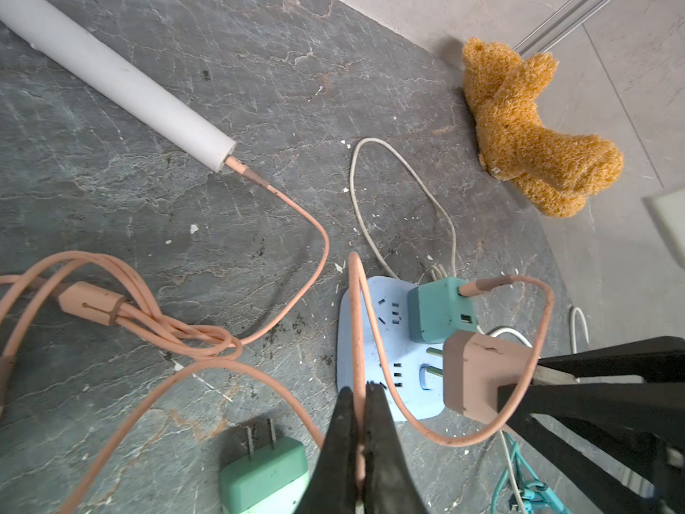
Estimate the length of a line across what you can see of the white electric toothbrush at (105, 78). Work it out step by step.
True span ≈ 2.4 cm
Edge pixels: (97, 90), (122, 57)
Span in pixels = √((122 - 97)² + (90 - 57)²) = 41 px
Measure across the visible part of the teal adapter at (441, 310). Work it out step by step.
True span ≈ 5.0 cm
Edge pixels: (408, 321), (472, 301)
Span in pixels = √((472 - 408)² + (321 - 301)²) = 67 px
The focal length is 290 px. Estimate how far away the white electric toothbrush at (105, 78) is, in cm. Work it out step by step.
Depth = focal length · true span / span in pixels = 290 · 2.4 / 41 = 17.0 cm
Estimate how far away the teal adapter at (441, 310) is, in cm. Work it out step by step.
Depth = focal length · true span / span in pixels = 290 · 5.0 / 67 = 21.6 cm
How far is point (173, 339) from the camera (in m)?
0.15
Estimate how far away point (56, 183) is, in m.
0.15
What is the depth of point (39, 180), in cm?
14.9
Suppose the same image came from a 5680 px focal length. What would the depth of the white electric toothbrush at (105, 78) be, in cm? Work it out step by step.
Depth = focal length · true span / span in pixels = 5680 · 2.4 / 41 = 332.5 cm
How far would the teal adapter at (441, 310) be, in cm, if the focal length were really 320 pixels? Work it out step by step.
Depth = focal length · true span / span in pixels = 320 · 5.0 / 67 = 23.9 cm
